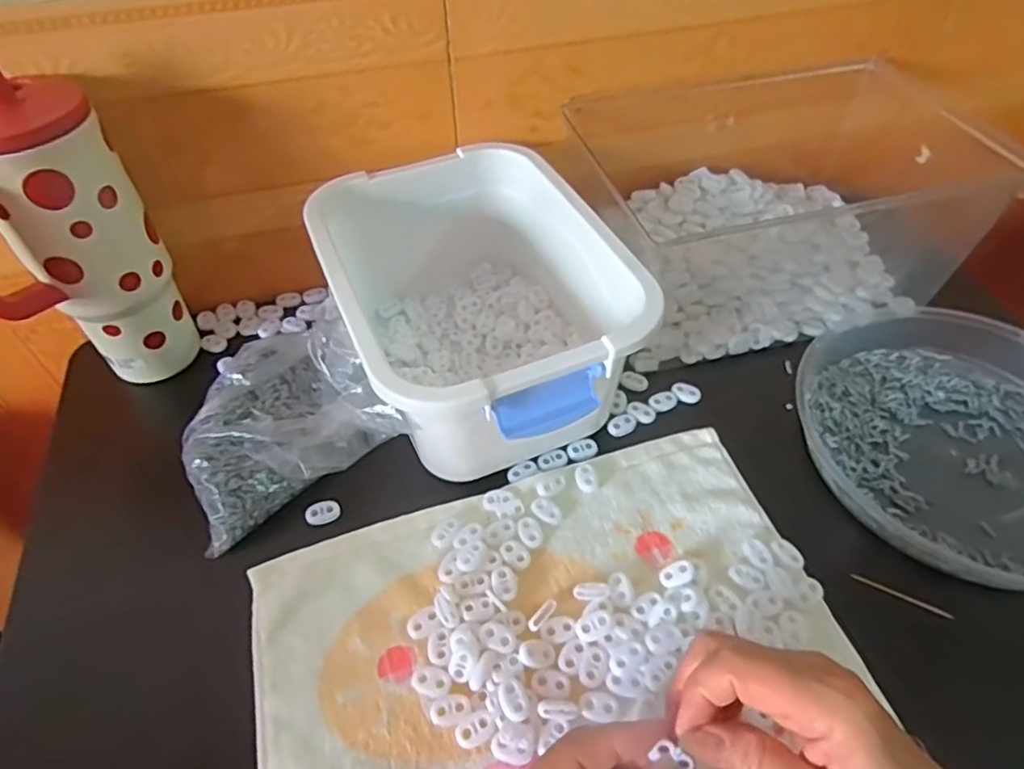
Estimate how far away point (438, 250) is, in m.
0.417
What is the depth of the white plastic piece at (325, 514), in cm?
43.6
